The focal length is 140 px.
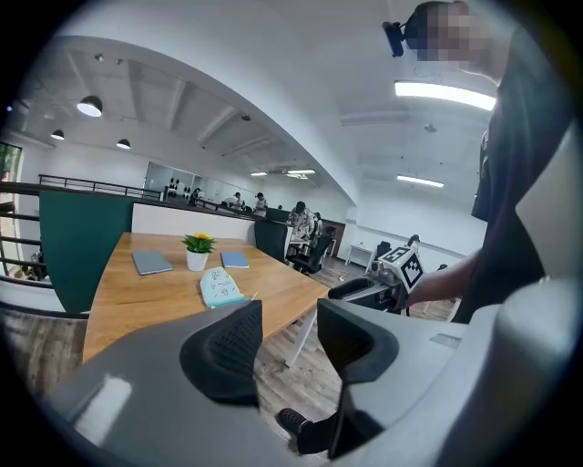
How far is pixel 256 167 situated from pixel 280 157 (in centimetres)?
134.8

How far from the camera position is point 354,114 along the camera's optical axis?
2.082 m

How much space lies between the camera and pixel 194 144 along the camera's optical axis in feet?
13.851

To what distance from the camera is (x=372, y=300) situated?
0.716ft

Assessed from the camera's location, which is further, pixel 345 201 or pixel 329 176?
pixel 345 201

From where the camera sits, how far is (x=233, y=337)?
0.071 meters

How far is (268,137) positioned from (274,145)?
0.455m

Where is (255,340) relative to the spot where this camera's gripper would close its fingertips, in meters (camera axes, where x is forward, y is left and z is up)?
(-0.018, 0.037, -0.034)

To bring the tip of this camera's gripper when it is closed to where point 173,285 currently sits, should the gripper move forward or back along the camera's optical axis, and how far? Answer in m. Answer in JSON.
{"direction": "forward", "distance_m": 0.294}

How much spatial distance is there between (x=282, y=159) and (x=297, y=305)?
5.642 metres

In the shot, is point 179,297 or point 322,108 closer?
point 179,297

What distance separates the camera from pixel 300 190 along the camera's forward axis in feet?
18.696

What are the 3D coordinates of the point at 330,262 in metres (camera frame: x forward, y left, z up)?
(4.366, -1.297, -0.952)

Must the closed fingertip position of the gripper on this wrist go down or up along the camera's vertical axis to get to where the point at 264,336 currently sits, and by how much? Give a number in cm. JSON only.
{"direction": "down", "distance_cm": 24.8}

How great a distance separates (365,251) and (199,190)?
7026 mm

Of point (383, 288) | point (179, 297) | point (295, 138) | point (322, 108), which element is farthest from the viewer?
point (322, 108)

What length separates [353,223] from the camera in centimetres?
470.6

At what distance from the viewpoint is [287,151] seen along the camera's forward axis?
4448mm

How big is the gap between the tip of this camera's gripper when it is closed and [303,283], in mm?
710

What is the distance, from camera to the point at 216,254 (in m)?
0.805

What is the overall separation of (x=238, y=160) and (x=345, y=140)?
4.756m

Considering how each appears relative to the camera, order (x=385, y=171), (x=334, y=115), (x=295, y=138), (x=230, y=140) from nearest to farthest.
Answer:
1. (x=295, y=138)
2. (x=334, y=115)
3. (x=385, y=171)
4. (x=230, y=140)

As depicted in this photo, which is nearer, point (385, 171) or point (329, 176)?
point (329, 176)

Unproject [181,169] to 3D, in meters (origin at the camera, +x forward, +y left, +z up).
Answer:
(4.269, 4.310, 2.542)

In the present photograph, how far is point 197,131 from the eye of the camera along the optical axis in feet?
12.021

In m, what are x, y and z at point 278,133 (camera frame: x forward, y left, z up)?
(1.611, 0.170, 1.354)

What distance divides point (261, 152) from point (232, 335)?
5.896 m
